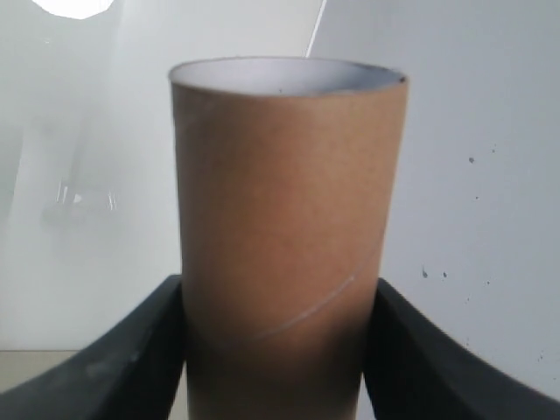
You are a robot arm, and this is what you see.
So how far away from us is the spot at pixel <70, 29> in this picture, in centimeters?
67.3 cm or so.

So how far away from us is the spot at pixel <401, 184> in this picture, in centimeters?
53.8 cm or so.

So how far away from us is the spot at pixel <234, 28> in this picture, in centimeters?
75.6 cm or so.

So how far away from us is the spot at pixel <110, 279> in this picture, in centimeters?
79.7 cm or so.

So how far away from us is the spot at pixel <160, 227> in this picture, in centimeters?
80.4 cm or so.

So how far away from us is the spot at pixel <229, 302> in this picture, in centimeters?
8.6 cm or so.

